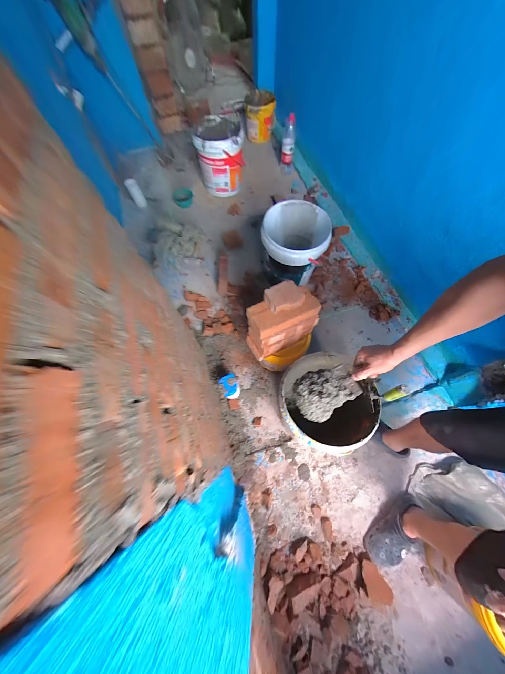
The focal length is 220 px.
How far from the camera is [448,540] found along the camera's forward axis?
65.1cm

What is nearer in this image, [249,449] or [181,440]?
[181,440]

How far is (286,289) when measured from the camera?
68.8 centimetres

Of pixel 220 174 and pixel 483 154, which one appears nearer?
pixel 483 154

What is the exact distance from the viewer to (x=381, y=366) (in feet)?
1.79

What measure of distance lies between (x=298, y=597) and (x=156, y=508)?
33.67 inches

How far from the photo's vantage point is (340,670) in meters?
0.70

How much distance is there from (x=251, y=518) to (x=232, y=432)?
1.027 ft

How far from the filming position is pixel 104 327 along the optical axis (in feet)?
0.88

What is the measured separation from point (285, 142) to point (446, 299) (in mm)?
1820

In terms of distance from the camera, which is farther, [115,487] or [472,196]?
[472,196]

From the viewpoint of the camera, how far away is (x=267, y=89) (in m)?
1.49

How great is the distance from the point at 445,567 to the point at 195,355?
3.486 feet

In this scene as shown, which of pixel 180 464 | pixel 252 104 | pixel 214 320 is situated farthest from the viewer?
pixel 252 104

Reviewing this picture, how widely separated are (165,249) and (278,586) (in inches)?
60.19

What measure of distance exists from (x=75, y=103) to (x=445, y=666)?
2.72 meters

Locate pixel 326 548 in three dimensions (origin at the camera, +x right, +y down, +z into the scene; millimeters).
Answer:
(270, 768, 804)

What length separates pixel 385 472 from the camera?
0.89 meters

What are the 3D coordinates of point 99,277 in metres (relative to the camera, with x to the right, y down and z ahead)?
(-0.200, -0.078, 0.289)

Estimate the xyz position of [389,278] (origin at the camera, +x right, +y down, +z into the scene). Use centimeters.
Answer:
(79.2, -34.0, 128.0)

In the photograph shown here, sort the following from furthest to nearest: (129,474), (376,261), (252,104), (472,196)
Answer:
(252,104) > (376,261) > (472,196) > (129,474)

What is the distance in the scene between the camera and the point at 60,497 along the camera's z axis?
14.9cm

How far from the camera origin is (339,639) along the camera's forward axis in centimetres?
70.8
